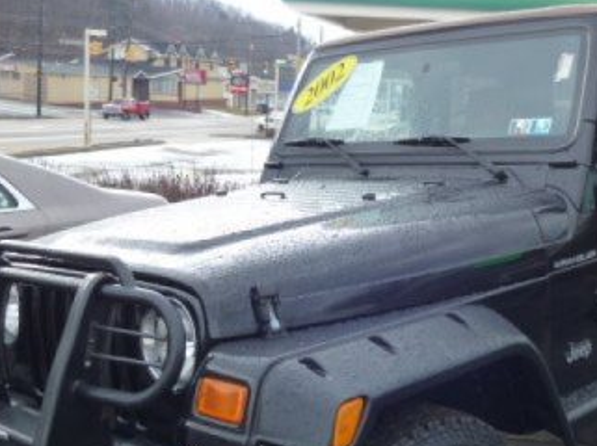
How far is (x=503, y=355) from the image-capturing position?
2.81 m

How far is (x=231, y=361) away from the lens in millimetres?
2444

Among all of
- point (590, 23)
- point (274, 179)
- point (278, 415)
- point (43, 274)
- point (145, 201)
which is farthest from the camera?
point (145, 201)

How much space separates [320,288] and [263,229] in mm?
379

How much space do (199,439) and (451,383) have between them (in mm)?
969

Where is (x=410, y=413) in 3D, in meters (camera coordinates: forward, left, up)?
(2.68, -0.34, -0.58)

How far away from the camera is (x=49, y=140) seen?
41.7m

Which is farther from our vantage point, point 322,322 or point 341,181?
point 341,181

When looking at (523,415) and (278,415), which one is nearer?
(278,415)

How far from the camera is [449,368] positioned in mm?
2626

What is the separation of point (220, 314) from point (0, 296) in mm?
909

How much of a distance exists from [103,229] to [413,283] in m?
1.18

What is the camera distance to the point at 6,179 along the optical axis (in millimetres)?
5737

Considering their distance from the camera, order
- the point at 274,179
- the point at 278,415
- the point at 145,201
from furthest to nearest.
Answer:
the point at 145,201 → the point at 274,179 → the point at 278,415

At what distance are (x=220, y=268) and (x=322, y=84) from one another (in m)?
1.96

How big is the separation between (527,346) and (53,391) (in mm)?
1466

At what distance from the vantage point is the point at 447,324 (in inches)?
110

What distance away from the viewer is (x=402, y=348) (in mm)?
2605

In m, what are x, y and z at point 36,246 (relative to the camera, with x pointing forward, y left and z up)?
(2.98, 0.83, -0.08)

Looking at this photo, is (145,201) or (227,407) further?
(145,201)

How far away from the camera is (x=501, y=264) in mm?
3073

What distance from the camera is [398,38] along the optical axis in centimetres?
414

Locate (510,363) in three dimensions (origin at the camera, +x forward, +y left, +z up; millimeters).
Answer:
(2989, -724, -481)
